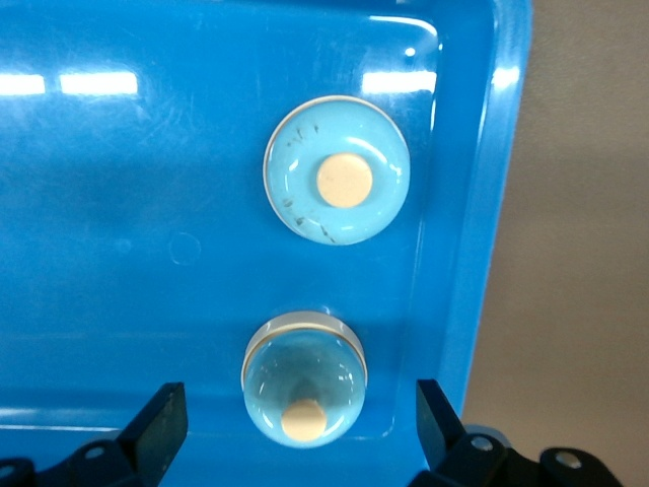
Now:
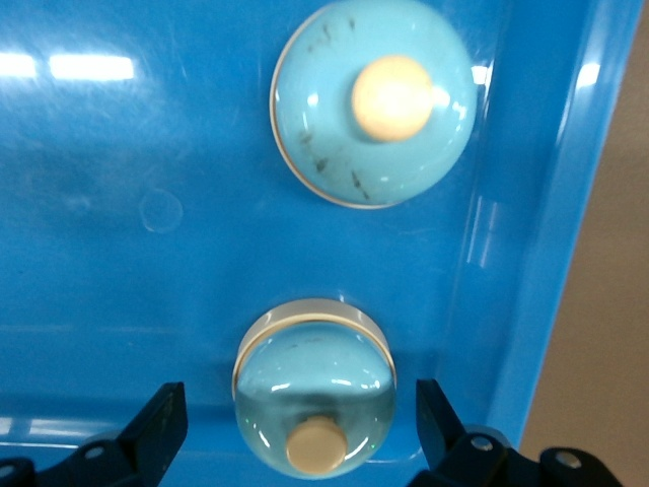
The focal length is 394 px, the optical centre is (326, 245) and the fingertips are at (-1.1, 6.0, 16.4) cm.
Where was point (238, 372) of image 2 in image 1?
[246, 368]
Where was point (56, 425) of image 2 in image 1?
[79, 413]
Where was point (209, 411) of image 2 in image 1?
[223, 400]
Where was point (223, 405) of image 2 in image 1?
[235, 394]
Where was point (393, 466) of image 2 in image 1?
[371, 442]
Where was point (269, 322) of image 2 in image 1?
[269, 329]
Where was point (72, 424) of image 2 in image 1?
[95, 412]
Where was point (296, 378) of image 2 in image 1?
[289, 372]
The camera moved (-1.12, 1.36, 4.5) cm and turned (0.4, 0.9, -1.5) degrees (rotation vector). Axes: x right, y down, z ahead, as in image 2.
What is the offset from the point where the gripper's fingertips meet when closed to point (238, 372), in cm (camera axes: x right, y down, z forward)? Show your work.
Match in image 1: (246, 368)
Lens distortion: small
With the camera's turn undone = (246, 368) rotated by (-0.4, -0.9, 1.5) degrees = (236, 369)
Shift in y = 369 - 372 = -3 px, too small to triangulate
Depth by eye ≈ 14.4 cm
Right of the camera = (x - centre x) · depth / focal length = (238 - 326) · 14.4 / 394 = -3.2 cm
Down from the camera = (y - centre y) · depth / focal length = (372 - 245) · 14.4 / 394 = 4.6 cm
Offset = (right, down, depth) - fingertips = (-3.2, 4.6, 14.4) - (-1.1, 6.0, 16.4) = (-2.1, -1.4, -2.0) cm
Between the fingers? maybe
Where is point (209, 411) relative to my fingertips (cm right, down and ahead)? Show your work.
Match in image 1: (223, 400)
Lens distortion: small
With the camera's turn undone = (223, 400) rotated by (-0.4, -0.9, 1.5) degrees = (212, 401)
Shift in y = 401 - 411 = -10 px
Pixels from centre = 401 - 245 = 156 px
Depth = (focal length · move down - pixels from centre · move ahead) / shift = (394 · 1.36 - 156 · 4.5) / (-10) = (535.84 - 702) / (-10) = -166.16 / (-10) = 16.6 cm
Right of the camera = (x - centre x) · depth / focal length = (209 - 326) · 16.6 / 394 = -4.9 cm
Down from the camera = (y - centre y) · depth / focal length = (411 - 245) · 16.6 / 394 = 7.0 cm
Offset = (right, down, depth) - fingertips = (-4.9, 7.0, 16.6) - (-1.1, 6.0, 16.4) = (-3.8, 1.0, 0.2) cm
Between the fingers? maybe
